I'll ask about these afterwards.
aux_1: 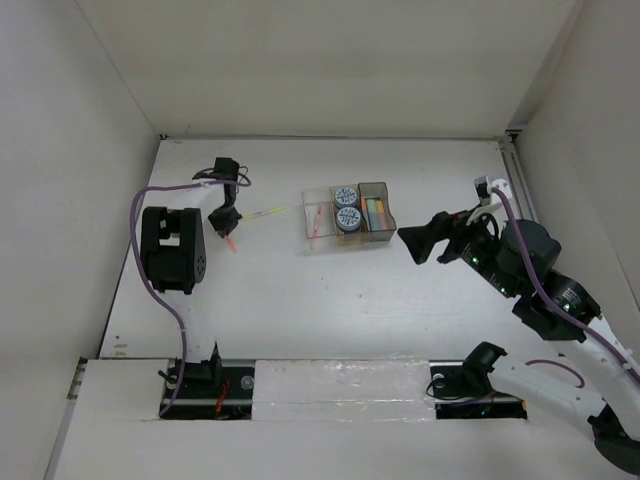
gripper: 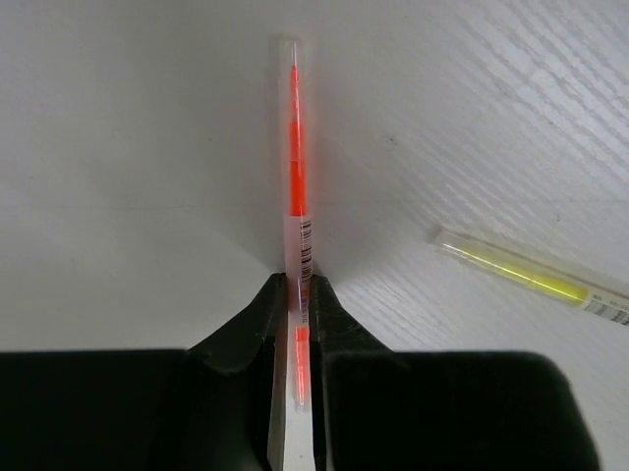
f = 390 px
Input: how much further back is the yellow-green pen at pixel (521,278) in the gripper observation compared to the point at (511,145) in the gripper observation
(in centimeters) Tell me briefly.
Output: Around 2.0 centimeters deeper.
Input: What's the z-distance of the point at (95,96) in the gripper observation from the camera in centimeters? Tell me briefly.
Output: Somewhere near 13.1 centimeters.
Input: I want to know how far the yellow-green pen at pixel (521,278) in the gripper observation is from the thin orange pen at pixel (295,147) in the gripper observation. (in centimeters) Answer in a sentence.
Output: My estimate is 9.4 centimeters.
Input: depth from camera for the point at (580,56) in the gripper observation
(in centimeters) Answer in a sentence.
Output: The point at (580,56) in the gripper observation sits about 10.6 centimeters away.
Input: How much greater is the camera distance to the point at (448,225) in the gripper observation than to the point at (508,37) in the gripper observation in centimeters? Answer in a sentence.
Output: My estimate is 2.7 centimeters.
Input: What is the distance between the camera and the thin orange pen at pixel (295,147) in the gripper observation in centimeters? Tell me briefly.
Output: 12.7 centimeters.
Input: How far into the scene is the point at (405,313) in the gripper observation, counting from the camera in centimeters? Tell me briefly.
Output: Depth: 15.3 centimeters.
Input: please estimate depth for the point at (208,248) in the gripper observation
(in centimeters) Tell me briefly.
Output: 15.2 centimeters.
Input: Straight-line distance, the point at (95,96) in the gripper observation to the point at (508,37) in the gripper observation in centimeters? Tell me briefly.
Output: About 13.2 centimeters, straight-line.
